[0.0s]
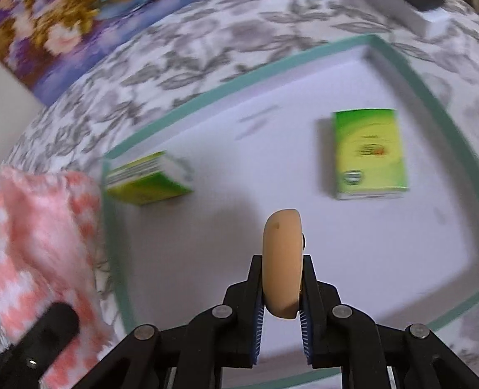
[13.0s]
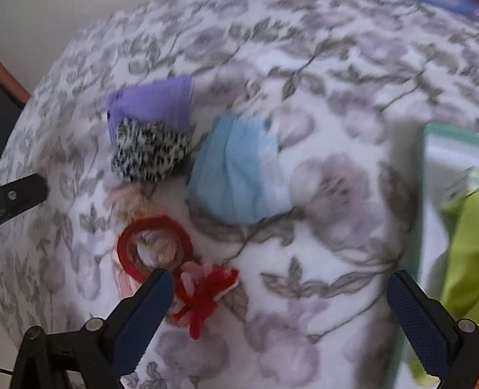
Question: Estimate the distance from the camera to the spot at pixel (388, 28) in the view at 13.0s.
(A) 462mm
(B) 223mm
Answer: (B) 223mm

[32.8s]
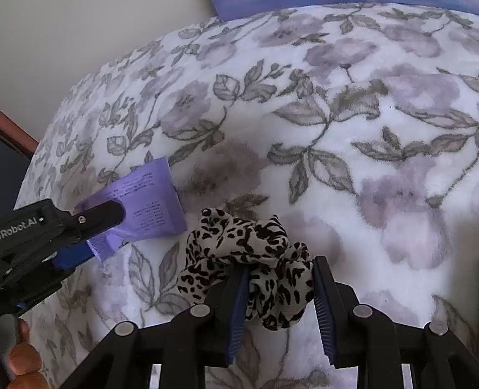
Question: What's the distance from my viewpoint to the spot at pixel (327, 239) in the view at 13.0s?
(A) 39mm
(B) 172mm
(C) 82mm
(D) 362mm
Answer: (B) 172mm

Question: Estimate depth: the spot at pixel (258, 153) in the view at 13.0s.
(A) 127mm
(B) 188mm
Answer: (B) 188mm

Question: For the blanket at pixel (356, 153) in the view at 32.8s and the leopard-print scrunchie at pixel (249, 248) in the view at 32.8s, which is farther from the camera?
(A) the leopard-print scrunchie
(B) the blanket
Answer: (B) the blanket

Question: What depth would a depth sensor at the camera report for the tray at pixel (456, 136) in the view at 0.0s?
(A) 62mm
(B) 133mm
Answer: (B) 133mm

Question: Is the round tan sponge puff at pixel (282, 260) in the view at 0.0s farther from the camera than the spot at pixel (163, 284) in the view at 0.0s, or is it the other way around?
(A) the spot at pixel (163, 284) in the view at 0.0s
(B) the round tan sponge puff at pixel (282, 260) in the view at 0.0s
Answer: (A) the spot at pixel (163, 284) in the view at 0.0s

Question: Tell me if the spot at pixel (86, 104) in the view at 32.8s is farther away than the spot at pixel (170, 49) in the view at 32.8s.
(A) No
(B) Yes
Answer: (B) Yes

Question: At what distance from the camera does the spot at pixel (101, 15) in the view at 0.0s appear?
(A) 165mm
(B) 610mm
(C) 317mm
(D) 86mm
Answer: (C) 317mm

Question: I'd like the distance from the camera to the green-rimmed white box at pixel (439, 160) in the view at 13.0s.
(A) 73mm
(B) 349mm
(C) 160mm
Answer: (C) 160mm

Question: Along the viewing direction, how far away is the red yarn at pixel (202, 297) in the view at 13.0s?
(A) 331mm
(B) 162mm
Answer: (B) 162mm

